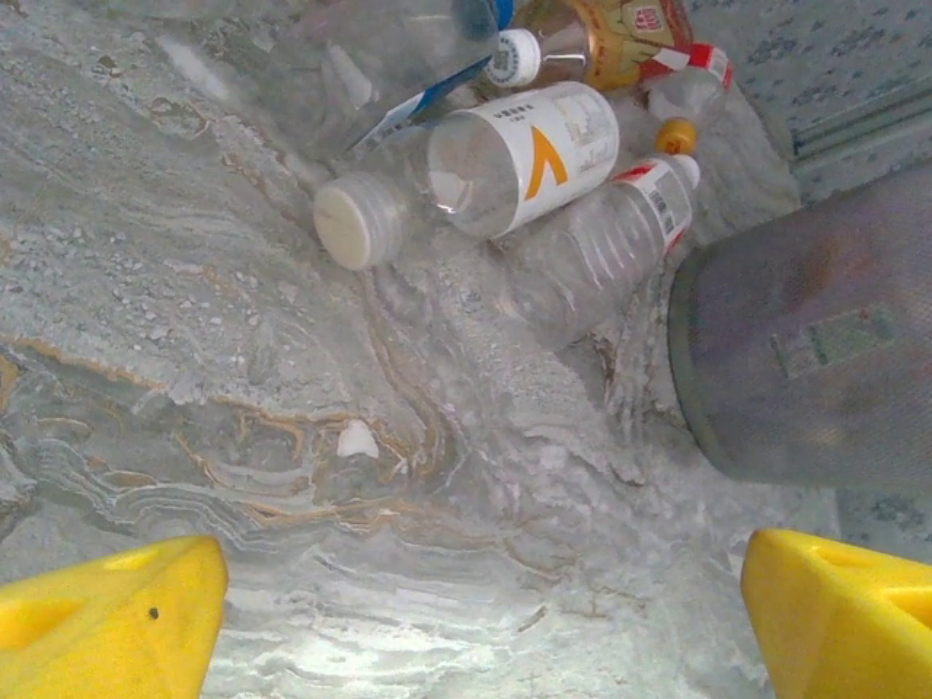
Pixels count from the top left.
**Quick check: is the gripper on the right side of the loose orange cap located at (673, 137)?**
No

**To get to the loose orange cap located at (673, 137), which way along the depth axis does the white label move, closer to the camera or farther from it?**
Farther

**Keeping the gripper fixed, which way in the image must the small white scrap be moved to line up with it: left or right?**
Right

